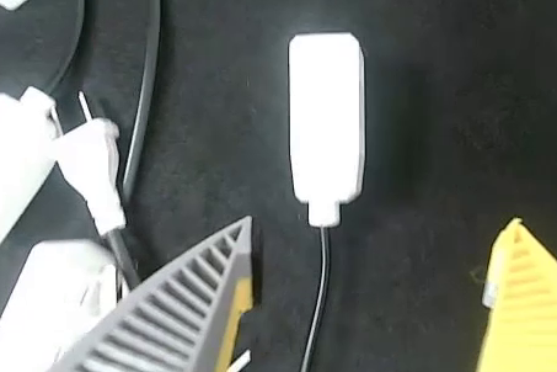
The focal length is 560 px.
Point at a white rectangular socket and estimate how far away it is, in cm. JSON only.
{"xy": [325, 118], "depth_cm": 16.7}
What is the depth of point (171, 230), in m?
0.20
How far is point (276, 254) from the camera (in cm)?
19.0
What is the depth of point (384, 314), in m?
0.18
